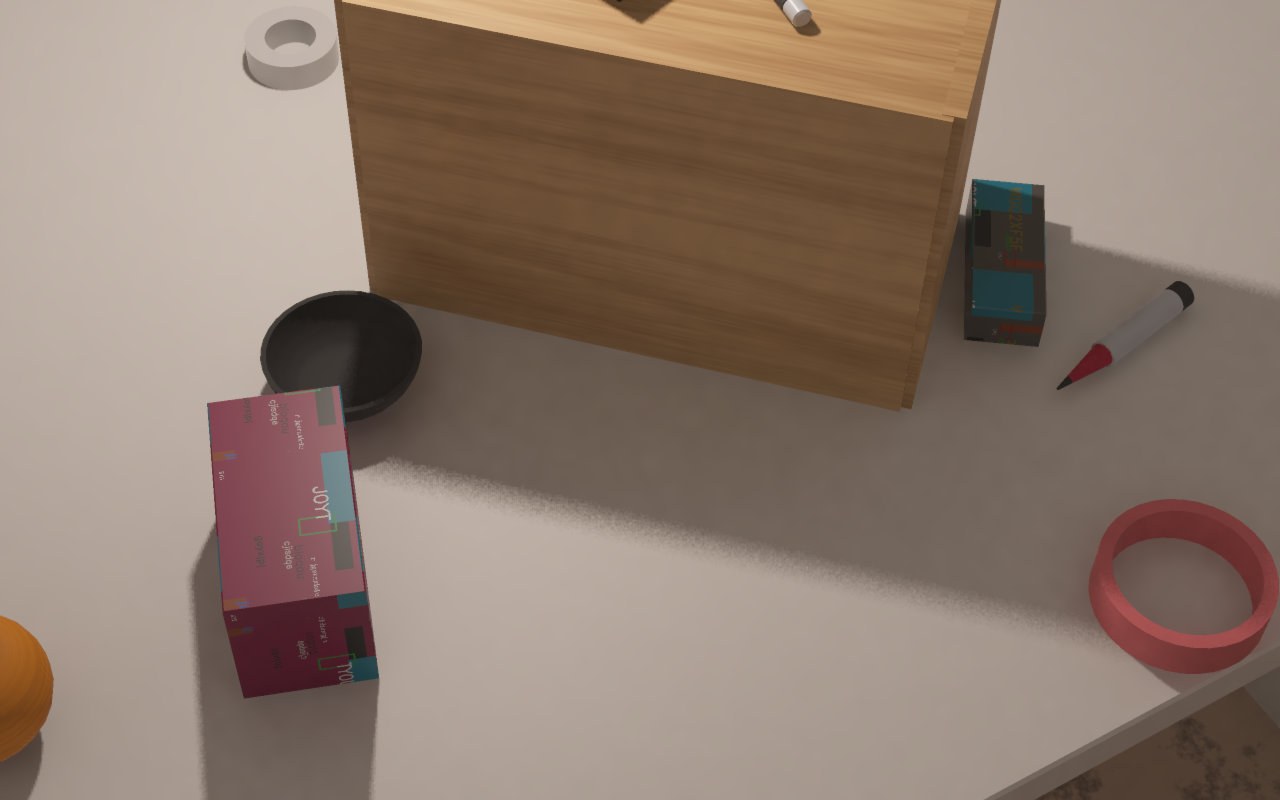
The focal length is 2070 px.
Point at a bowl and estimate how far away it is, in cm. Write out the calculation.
Pixel: (344, 350)
Edge pixels: (272, 323), (413, 378)
Apparent span = √((413 − 272)² + (378 − 323)²) = 151 px
Real span ≈ 8.3 cm
Distance from the camera = focal length × real span / apparent span = 2070 × 8.3 / 151 = 113.8 cm
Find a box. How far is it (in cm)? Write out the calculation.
Pixel: (290, 542)
Edge pixels: (269, 395), (306, 688)
Apparent span = √((306 − 269)² + (688 − 395)²) = 295 px
Real span ≈ 14.7 cm
Distance from the camera = focal length × real span / apparent span = 2070 × 14.7 / 295 = 103.1 cm
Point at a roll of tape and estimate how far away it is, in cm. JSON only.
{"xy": [297, 64], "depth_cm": 128.0}
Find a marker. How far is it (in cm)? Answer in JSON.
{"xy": [1133, 331], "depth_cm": 115.9}
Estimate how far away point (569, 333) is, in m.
1.164
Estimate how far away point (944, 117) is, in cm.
97.3
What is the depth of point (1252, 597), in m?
1.063
